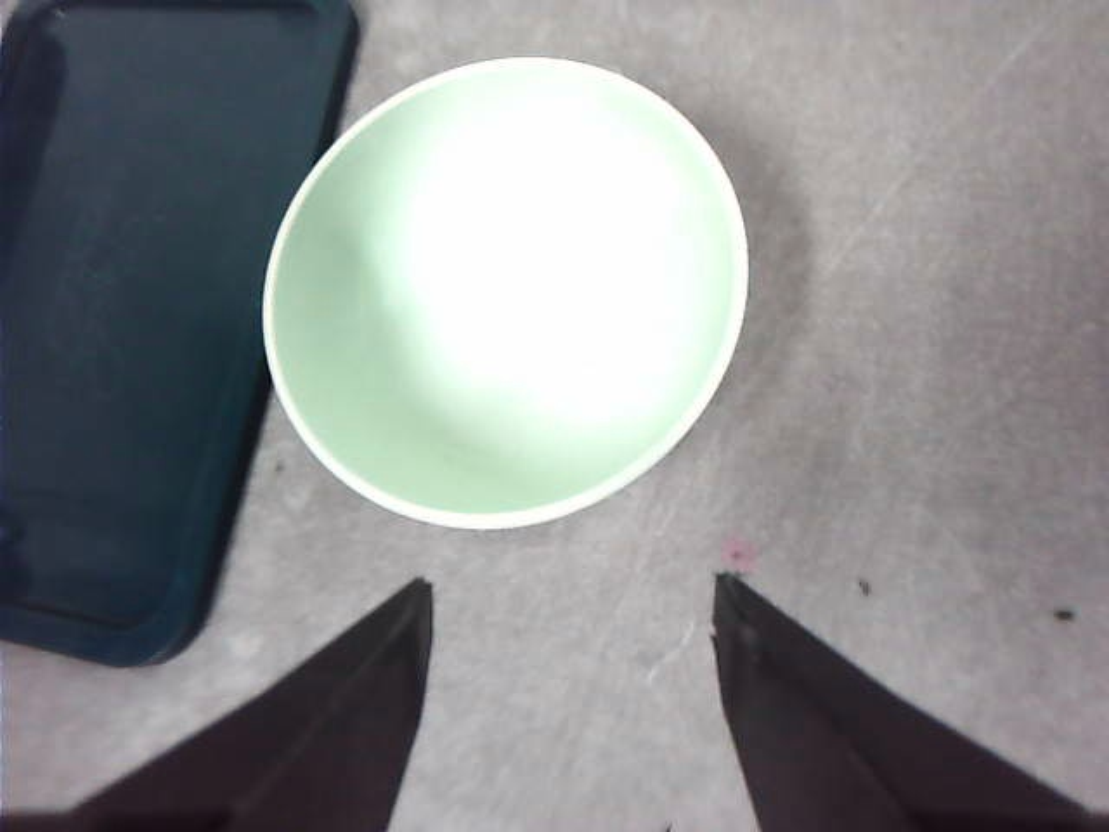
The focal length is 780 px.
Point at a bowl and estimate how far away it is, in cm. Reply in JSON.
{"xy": [506, 276], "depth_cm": 27.7}
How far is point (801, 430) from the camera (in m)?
0.245
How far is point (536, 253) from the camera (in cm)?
27.7
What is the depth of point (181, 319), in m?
0.289
